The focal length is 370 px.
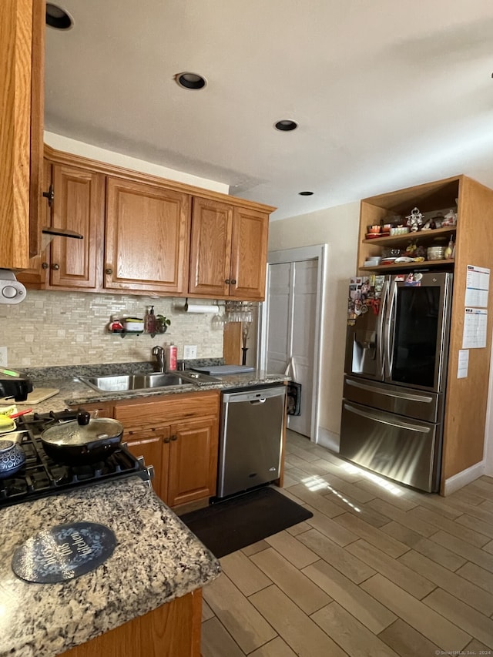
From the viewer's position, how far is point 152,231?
253 centimetres

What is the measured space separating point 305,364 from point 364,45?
3.09 metres

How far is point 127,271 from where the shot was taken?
2453 millimetres

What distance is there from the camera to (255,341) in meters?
4.84

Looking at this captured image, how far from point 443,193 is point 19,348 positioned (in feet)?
11.2

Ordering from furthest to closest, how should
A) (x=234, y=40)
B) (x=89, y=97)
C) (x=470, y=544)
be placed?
(x=470, y=544) > (x=89, y=97) > (x=234, y=40)

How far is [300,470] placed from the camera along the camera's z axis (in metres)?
3.28

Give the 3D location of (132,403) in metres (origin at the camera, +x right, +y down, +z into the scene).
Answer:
(-0.67, 0.44, 2.17)

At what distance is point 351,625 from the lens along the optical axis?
5.44ft

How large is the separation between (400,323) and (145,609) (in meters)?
2.84

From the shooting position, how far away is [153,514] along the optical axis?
917 millimetres

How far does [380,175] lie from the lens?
116 inches

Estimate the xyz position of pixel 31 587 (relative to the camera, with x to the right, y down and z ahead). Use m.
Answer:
(-0.38, 0.46, 0.66)

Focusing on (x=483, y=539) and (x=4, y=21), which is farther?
(x=483, y=539)

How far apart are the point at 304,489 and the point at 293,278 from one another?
234 cm

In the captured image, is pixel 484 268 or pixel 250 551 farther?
pixel 484 268

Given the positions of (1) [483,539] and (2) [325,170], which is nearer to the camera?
(1) [483,539]

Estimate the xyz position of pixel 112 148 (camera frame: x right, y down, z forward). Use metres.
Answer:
(-0.95, -1.27, 2.57)

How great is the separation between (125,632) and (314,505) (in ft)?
7.37

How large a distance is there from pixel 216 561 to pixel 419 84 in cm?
213

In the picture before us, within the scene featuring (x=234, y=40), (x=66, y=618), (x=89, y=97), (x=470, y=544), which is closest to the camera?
(x=66, y=618)

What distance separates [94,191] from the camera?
7.55ft

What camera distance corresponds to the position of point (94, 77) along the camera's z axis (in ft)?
5.86
